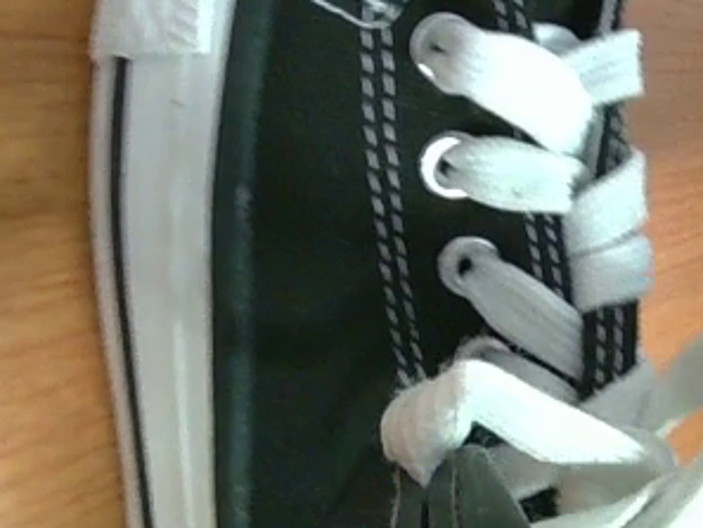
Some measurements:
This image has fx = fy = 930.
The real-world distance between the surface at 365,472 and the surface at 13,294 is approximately 6.1 centimetres.
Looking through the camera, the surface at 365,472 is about 8.7 centimetres away.
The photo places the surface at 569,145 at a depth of 13.3 centimetres.
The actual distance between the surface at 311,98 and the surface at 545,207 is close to 3.8 centimetres.
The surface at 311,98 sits 12.0 centimetres from the camera.
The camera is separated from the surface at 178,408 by 12.3 centimetres.
